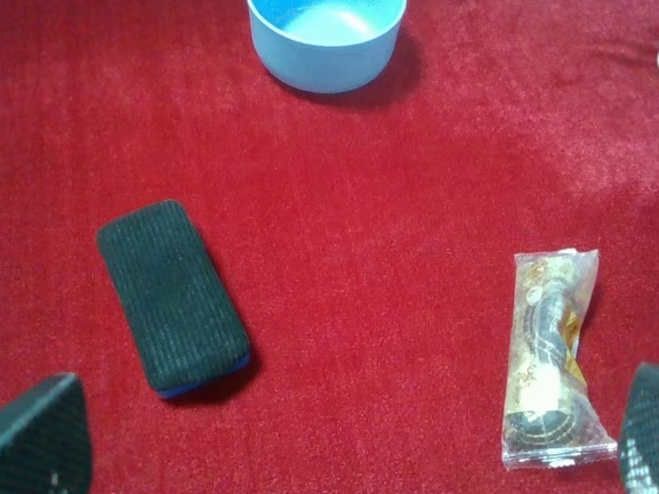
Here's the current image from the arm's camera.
Which lies at a shorter distance from the camera: the point at (233, 460) or the point at (243, 113)? The point at (233, 460).
What is the Euclidean distance between the point at (243, 113) and the point at (491, 305)? Roughly 22.1 cm.
distance from camera to the point at (338, 200)? Roughly 46.2 cm.
Could you estimate how far the point at (482, 181) is from the camera? Roughly 48.1 cm.
Tell me if the point at (14, 282) is nearer to the camera than 50 cm. Yes.
In this image, is the point at (323, 147) over 40 cm away from the camera? Yes.
